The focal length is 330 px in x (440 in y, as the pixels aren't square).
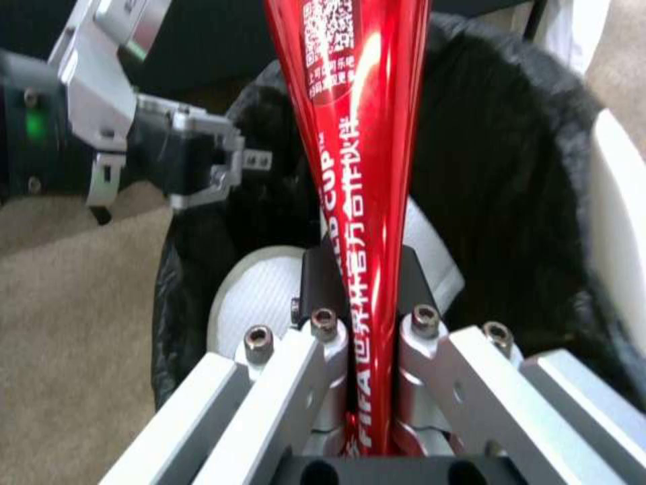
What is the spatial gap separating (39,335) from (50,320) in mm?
22

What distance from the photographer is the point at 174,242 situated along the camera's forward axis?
222mm

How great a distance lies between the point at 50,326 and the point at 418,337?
2.235 ft

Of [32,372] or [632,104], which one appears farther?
[632,104]

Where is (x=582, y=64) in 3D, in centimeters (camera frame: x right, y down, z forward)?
(56.8, -29.4, 71.7)

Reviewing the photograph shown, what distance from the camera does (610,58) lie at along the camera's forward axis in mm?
896

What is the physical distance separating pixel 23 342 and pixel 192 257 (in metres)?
0.53

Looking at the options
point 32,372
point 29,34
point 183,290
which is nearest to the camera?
point 183,290

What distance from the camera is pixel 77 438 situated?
1.571 ft

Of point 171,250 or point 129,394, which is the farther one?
point 129,394

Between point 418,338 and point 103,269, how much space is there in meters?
0.67

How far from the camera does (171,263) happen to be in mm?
218

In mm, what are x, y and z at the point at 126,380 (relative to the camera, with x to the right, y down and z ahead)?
(-309, 162, 508)

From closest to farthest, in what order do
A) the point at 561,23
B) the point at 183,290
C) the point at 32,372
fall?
the point at 183,290 → the point at 32,372 → the point at 561,23

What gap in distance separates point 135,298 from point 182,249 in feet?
1.36

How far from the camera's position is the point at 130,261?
1.970ft

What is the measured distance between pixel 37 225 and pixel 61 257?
0.342 ft

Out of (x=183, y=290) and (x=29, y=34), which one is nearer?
(x=183, y=290)

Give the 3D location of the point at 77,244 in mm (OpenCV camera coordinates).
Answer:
(-480, 4, 630)

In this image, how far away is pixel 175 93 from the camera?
22.43 inches

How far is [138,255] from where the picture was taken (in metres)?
0.61

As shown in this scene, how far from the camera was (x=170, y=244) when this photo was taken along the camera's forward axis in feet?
0.73

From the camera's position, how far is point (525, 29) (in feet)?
2.46
